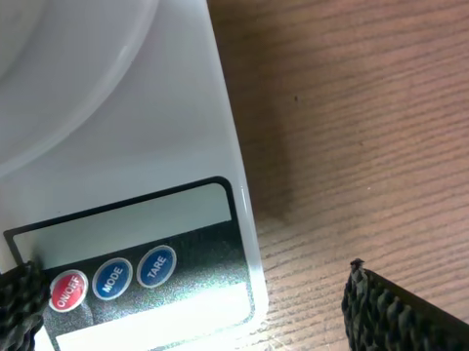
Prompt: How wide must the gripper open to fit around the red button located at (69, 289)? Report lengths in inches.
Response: Maybe 0.4 in.

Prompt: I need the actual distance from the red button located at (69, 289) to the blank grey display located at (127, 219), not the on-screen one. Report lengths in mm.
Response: Close to 29 mm.

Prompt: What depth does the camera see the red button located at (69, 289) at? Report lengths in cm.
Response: Depth: 9.8 cm.

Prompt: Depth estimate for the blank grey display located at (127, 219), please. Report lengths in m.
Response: Approximately 0.096 m.

